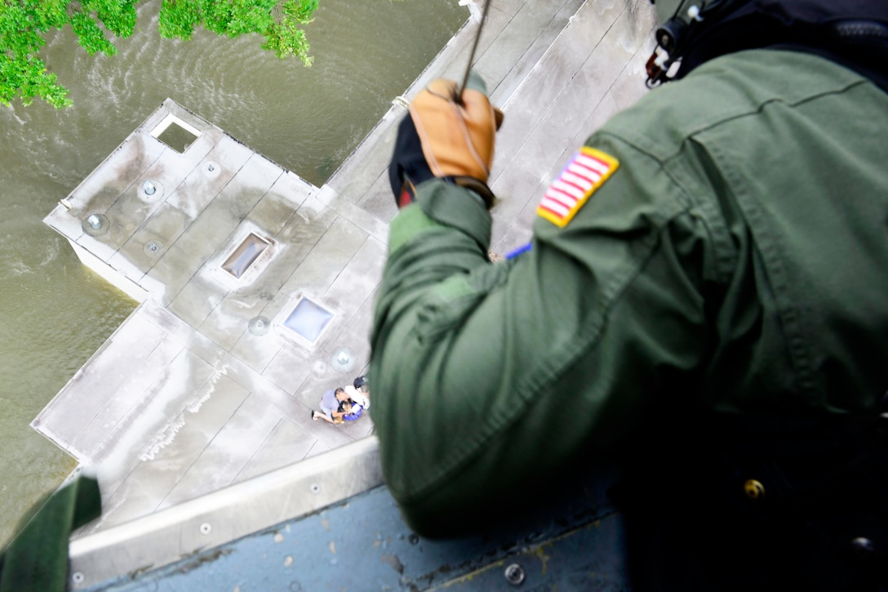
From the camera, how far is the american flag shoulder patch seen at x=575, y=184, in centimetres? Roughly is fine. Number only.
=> 77
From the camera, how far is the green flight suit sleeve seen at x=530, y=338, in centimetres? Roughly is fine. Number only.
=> 74
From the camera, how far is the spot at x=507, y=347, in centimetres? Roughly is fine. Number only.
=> 75
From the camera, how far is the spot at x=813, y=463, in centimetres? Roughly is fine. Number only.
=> 80
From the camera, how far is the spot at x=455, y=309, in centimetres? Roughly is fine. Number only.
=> 77
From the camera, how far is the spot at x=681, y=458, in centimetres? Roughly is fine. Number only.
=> 90
